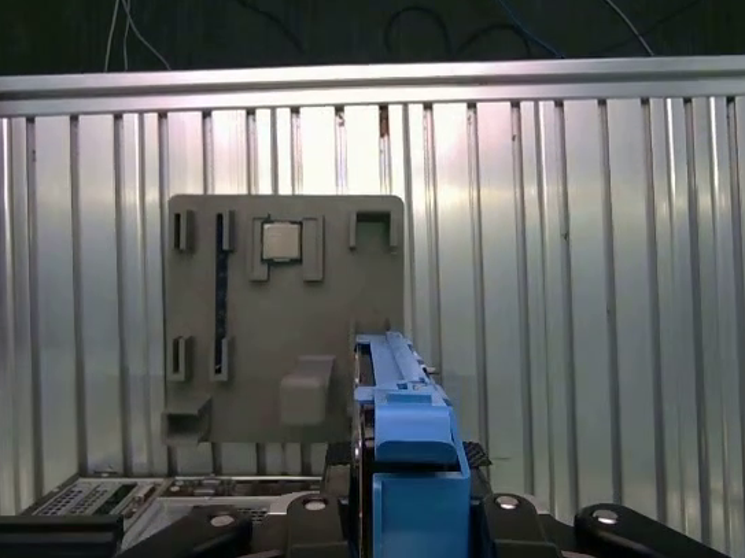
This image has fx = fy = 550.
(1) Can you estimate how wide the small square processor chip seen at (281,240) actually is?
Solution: To fit around the small square processor chip seen at (281,240), the fingers should spread 33 millimetres.
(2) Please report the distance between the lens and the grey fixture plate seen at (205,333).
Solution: The picture puts the grey fixture plate seen at (205,333) at a depth of 476 millimetres.
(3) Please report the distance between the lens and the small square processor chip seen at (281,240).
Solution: The small square processor chip seen at (281,240) lies at roughly 471 millimetres from the camera.
